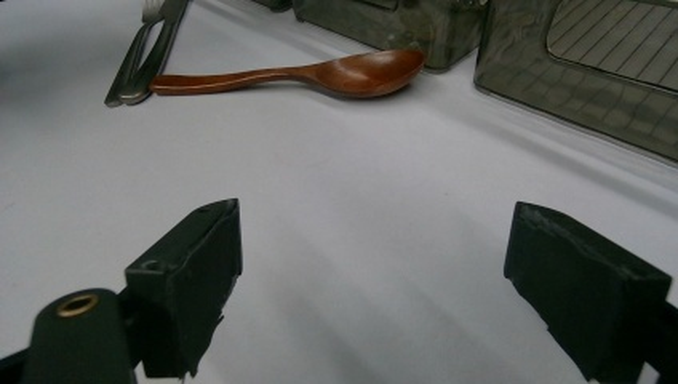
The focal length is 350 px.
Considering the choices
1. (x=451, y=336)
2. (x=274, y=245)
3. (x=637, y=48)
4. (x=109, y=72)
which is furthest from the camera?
(x=109, y=72)

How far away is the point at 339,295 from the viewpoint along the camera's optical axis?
13.1 cm

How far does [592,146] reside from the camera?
0.165 m

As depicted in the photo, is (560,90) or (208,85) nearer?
(560,90)

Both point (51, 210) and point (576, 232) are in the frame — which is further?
point (51, 210)

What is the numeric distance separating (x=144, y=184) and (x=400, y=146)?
0.445 ft

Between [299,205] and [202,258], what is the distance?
9.2 cm

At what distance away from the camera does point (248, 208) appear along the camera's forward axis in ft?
0.539

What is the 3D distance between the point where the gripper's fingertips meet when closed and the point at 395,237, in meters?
0.038

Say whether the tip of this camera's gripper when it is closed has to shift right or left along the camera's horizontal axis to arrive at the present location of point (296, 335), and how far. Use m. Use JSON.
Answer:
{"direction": "left", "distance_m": 0.024}

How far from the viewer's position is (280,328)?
126 millimetres

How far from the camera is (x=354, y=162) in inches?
6.93

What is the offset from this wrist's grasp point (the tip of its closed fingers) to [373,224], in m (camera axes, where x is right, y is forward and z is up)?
(0.006, 0.038, -0.008)

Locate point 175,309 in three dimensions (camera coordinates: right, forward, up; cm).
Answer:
(-2.9, 6.1, -2.1)

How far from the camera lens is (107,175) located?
0.191 metres

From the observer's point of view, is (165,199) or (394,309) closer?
(394,309)

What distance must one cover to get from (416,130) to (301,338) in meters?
0.119

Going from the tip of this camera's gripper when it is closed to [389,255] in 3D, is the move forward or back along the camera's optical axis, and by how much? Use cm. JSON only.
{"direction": "forward", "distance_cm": 2.8}

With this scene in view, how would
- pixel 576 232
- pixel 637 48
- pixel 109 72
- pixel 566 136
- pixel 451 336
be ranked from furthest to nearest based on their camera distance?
pixel 109 72 > pixel 637 48 > pixel 566 136 > pixel 451 336 > pixel 576 232

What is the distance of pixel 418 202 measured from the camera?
15.5 cm

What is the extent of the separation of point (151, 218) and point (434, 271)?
0.133 m

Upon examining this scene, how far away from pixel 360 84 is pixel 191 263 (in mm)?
159

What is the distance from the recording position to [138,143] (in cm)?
20.7

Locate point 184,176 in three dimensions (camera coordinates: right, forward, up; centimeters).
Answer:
(-8.1, 18.3, 0.8)

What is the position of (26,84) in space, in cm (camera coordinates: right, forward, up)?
(-24.6, 27.3, 8.5)

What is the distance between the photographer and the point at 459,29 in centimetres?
20.4
